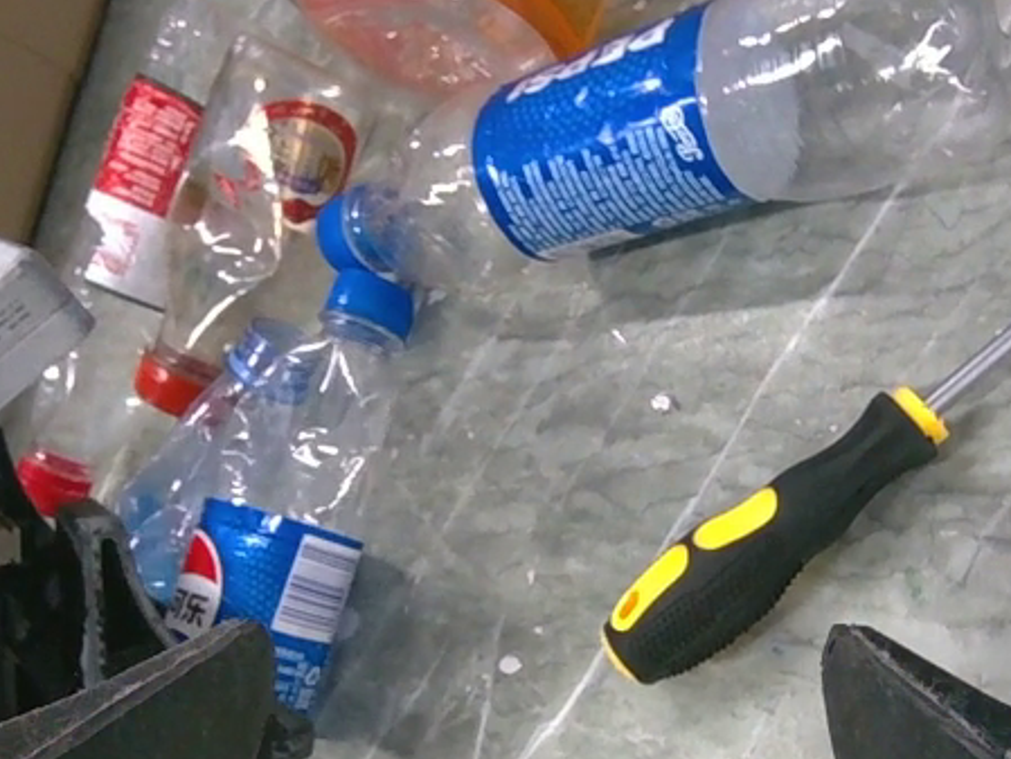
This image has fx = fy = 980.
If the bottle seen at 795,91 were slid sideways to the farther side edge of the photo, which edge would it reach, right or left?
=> Left.
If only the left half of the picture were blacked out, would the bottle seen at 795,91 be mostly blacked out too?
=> No.
